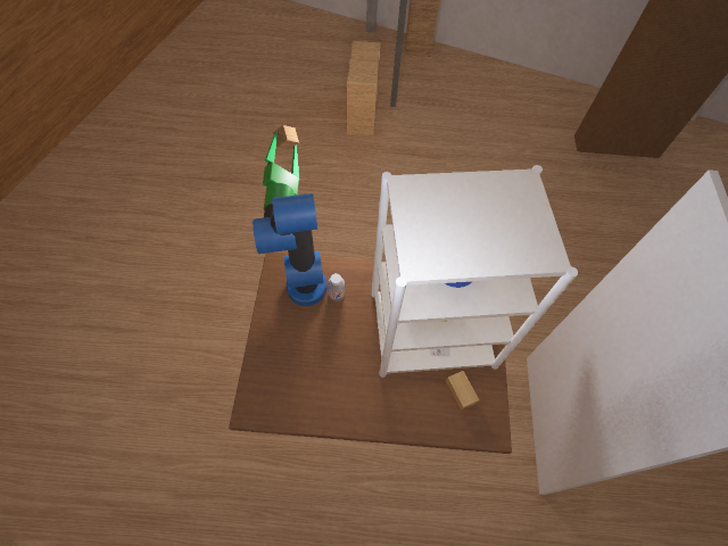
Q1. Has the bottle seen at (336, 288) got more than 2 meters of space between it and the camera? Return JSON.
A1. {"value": false}

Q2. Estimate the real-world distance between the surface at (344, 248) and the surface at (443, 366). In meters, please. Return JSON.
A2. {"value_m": 1.19}

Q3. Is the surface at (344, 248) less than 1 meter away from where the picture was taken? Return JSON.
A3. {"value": false}

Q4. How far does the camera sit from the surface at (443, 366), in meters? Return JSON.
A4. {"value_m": 1.29}

